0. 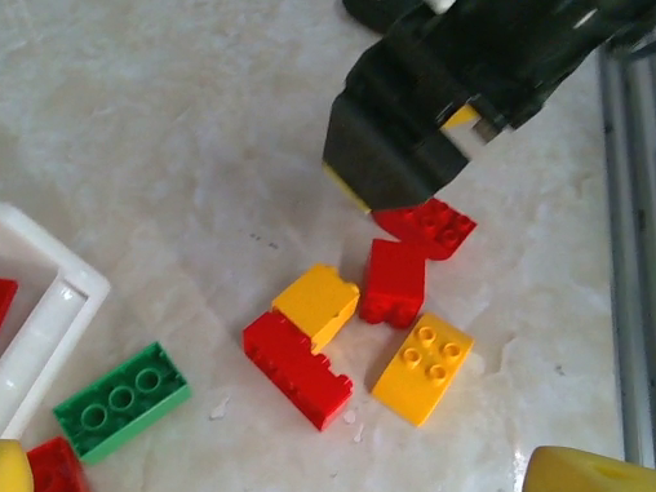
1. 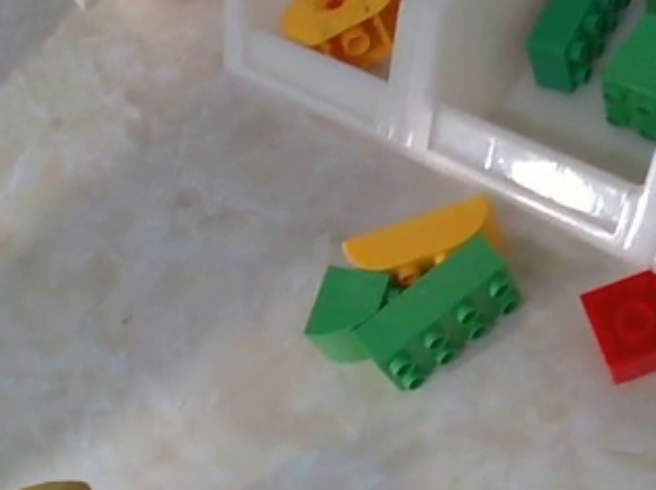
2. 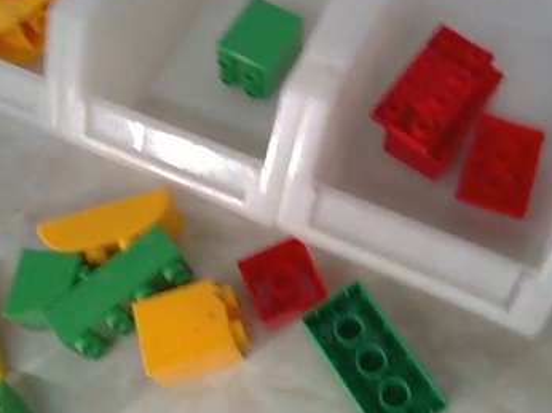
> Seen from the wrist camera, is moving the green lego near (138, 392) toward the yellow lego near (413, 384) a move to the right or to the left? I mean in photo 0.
right
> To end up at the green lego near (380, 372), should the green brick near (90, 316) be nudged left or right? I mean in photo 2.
right
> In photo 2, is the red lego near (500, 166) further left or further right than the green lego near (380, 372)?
right
